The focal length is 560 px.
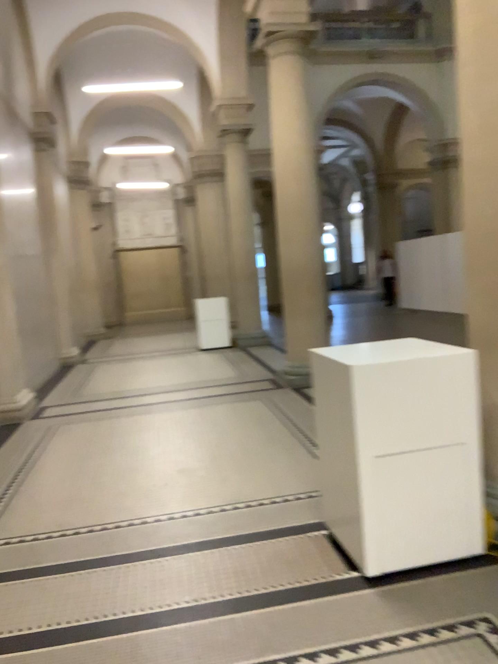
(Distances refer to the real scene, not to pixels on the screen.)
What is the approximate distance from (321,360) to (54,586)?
1695 mm

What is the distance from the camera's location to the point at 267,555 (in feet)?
9.27

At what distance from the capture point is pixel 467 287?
289cm

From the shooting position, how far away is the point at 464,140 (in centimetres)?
277

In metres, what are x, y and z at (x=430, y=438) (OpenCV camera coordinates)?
(0.82, 0.49, 2.53)

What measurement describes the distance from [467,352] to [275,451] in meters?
2.21

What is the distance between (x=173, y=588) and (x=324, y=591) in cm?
69

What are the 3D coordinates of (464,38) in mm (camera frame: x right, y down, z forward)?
(1038, -1411, 2707)

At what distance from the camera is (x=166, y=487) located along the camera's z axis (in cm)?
385

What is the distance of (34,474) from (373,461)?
293cm

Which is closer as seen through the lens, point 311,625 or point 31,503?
point 311,625

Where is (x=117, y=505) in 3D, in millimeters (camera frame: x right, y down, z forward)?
(-863, 1138, 3617)

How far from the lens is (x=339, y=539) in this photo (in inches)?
109

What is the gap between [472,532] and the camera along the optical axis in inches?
102

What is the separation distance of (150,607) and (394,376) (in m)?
1.48

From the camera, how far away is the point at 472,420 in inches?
101

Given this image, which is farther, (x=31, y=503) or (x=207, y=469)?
(x=207, y=469)

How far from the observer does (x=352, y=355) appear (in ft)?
8.55

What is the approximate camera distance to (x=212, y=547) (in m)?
2.95

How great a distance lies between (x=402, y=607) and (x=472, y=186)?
196cm

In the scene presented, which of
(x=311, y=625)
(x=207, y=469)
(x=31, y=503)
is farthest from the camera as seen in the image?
(x=207, y=469)

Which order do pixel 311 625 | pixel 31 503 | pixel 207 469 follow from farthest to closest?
pixel 207 469
pixel 31 503
pixel 311 625
